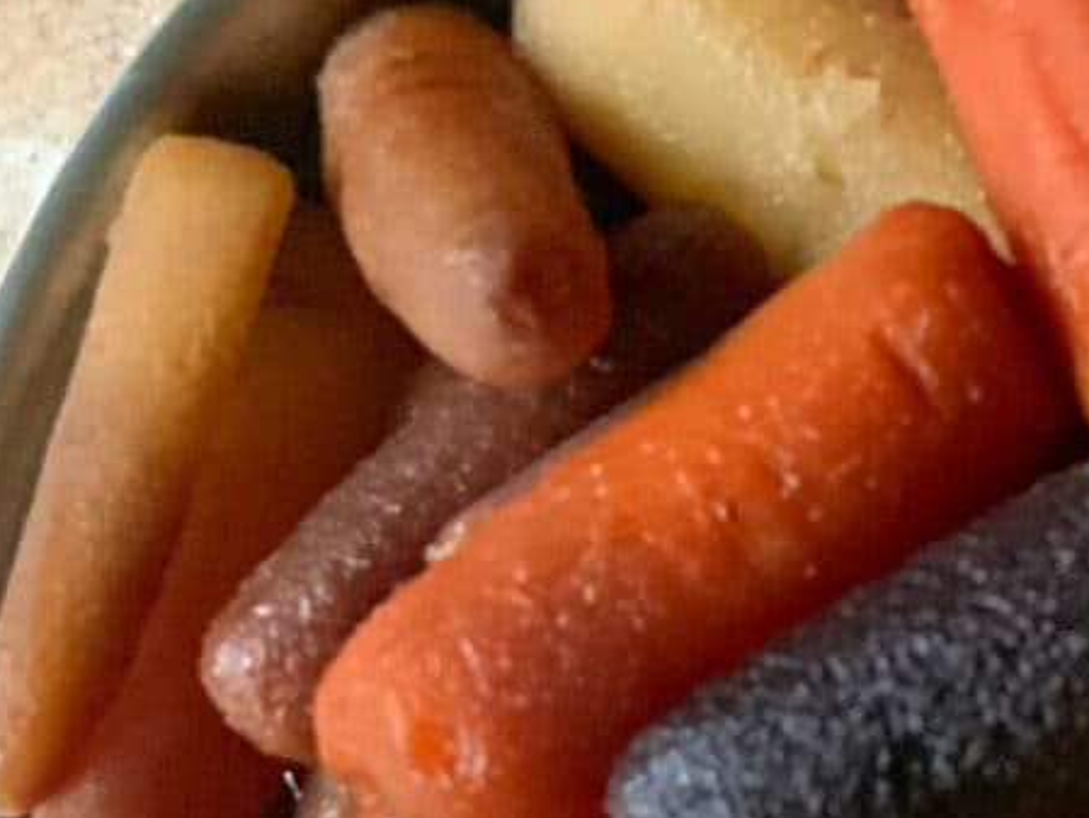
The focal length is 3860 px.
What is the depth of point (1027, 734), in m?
0.289
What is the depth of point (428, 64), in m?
0.330
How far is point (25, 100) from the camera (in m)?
0.393
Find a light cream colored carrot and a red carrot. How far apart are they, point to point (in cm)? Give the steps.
Light cream colored carrot: pixel (124, 455), depth ~ 32.4 cm
Red carrot: pixel (697, 537), depth ~ 30.3 cm
Difference in the image plane ~ 5.0 cm
Depth difference = 32.4 - 30.3 = 2.1 cm
Total distance = sqrt(difference in the image plane**2 + depth difference**2) = sqrt(5.0**2 + 2.1**2) = 5.4 cm
